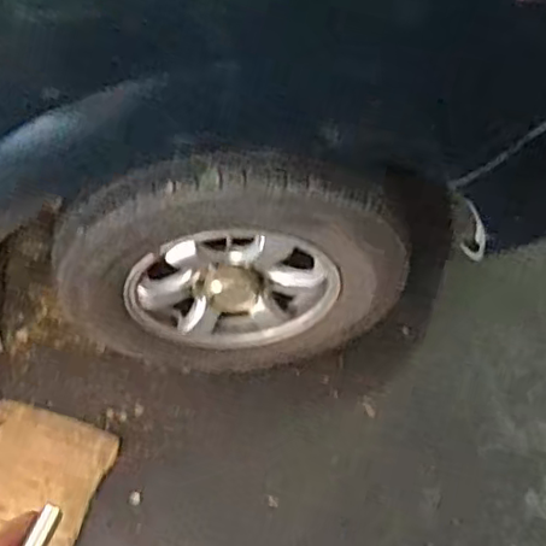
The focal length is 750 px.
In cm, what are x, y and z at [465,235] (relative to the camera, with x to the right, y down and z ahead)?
(35.9, -6.8, 144.3)

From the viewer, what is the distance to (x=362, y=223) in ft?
4.42

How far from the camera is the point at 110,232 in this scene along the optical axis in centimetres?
125.4

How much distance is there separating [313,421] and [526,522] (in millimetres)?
479

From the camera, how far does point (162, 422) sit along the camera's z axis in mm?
1661

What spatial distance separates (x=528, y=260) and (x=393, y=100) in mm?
633

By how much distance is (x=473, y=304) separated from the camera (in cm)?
182.0

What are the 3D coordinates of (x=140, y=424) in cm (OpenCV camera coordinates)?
(-30.0, 34.2, 165.5)

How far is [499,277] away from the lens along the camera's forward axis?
1.84 metres

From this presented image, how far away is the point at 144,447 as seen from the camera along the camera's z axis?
163.4 centimetres

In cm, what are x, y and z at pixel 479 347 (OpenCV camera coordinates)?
(47.7, 17.7, 179.3)

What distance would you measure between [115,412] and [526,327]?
0.98 m

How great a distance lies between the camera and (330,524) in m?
1.57

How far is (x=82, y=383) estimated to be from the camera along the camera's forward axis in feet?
5.64

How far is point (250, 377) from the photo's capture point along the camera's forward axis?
1734 mm

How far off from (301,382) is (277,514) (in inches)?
12.04

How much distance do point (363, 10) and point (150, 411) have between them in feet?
3.12

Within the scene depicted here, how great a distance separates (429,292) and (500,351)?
0.696 ft
